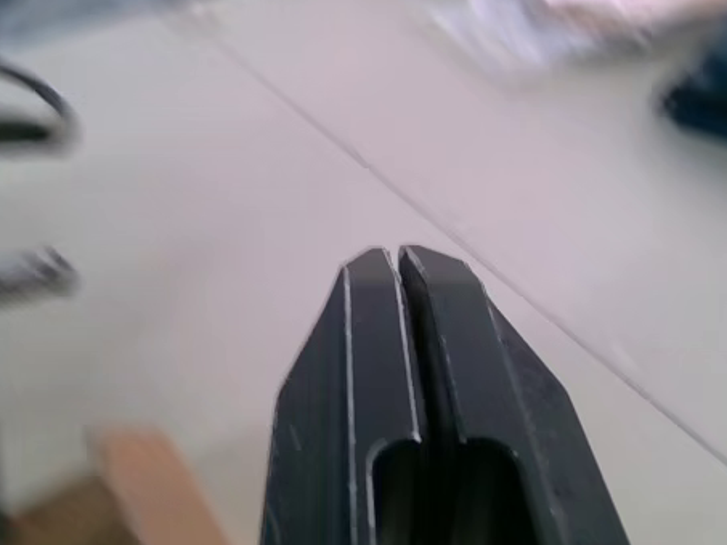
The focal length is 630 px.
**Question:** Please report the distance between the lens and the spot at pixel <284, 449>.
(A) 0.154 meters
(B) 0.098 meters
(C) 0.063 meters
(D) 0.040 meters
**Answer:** C

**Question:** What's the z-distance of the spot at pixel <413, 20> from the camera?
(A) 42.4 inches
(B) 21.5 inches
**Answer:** B

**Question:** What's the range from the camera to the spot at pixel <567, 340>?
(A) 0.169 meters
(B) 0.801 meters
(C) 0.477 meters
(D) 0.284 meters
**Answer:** D

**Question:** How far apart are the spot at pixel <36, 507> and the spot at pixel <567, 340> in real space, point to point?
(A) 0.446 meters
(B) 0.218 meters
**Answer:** B

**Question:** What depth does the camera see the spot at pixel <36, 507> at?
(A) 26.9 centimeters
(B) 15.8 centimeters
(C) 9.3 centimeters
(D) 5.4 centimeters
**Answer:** B

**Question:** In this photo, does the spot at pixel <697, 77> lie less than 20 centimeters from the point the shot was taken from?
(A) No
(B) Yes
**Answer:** A

